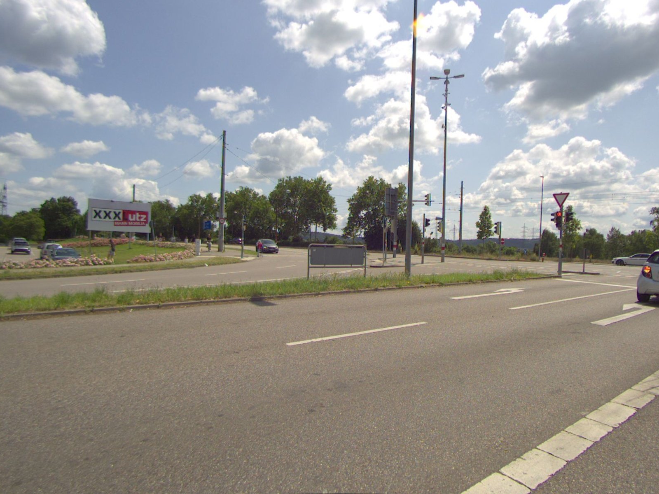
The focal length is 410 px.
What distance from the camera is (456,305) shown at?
9.07 metres

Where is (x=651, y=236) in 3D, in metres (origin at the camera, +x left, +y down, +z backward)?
(-42.00, -1.33, -51.49)

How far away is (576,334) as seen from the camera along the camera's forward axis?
21.6 ft

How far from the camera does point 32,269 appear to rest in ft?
60.1

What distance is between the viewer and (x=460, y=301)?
975 centimetres

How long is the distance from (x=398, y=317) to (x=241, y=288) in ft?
12.1

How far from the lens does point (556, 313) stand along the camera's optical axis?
8520 millimetres

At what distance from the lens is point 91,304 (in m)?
7.36

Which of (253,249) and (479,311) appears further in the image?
(253,249)

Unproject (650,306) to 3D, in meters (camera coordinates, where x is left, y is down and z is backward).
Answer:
(-7.86, 1.41, -9.65)

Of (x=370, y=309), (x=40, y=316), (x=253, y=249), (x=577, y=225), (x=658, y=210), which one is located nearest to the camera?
(x=40, y=316)

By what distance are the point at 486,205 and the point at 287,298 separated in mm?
64387

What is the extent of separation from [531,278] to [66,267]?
2058 cm

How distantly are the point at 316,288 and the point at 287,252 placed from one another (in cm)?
3116

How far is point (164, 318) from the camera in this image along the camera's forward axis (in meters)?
6.82

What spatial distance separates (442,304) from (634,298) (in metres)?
6.45

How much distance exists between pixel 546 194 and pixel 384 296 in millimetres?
15440

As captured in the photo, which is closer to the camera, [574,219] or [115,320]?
[115,320]

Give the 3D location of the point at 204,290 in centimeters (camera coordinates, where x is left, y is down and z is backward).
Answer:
(268, 91, -881)

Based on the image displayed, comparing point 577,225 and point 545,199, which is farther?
point 577,225

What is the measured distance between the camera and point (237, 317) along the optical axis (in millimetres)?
7249

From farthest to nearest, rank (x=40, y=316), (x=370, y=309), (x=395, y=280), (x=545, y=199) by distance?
(x=545, y=199), (x=395, y=280), (x=370, y=309), (x=40, y=316)

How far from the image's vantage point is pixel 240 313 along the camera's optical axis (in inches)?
293
